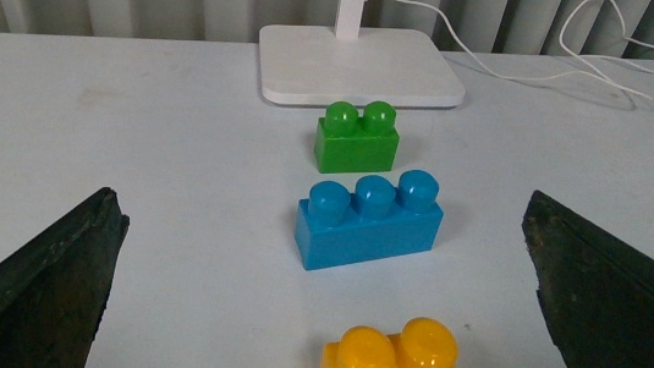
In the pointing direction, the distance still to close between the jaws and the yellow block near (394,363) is 0.057 m.
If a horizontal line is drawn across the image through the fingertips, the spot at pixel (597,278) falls below it.
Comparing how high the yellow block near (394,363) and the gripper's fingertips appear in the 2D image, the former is lower.
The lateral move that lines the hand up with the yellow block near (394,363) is 0.046 m to the right.
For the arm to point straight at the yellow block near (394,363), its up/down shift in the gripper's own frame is 0.143 m down.
